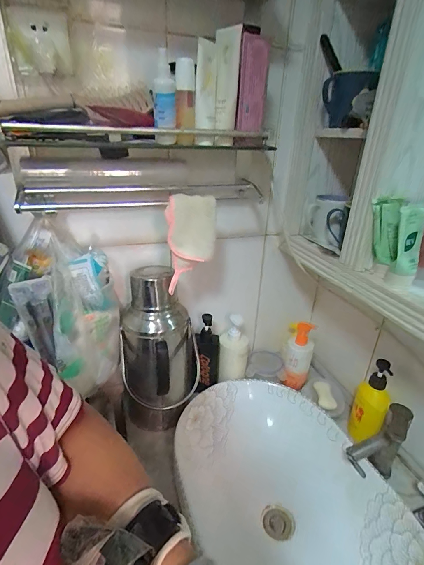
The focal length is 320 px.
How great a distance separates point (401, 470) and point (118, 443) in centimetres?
68.7

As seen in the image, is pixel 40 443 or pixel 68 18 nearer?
pixel 40 443

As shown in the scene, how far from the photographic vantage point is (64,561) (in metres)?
0.24

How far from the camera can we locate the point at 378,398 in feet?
2.36

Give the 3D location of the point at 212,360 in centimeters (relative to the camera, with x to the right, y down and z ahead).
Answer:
(0.2, 20.3, 82.9)

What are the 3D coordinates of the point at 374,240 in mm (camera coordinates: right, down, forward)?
(298, -77, 581)

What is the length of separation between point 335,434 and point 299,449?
9.2 cm

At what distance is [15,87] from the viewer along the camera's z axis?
21.29 inches

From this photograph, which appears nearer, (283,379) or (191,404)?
(191,404)

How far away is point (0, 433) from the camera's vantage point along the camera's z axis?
0.833 ft

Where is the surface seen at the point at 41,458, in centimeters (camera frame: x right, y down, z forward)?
(-16.1, 16.7, 30.1)

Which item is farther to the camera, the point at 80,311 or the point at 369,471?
the point at 369,471

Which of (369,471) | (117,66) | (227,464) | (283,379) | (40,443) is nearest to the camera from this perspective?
(40,443)

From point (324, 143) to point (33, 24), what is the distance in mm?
603

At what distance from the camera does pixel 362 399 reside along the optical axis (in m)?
0.74

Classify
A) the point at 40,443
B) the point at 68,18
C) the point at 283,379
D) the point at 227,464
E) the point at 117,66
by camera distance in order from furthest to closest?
the point at 283,379, the point at 227,464, the point at 117,66, the point at 68,18, the point at 40,443

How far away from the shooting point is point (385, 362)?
27.68 inches

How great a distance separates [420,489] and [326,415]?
220mm

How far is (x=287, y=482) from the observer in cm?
72.6

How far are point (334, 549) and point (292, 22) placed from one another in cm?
106.1

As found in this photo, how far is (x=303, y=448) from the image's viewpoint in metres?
0.75

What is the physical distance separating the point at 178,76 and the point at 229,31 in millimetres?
107

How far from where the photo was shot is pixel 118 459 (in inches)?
13.26
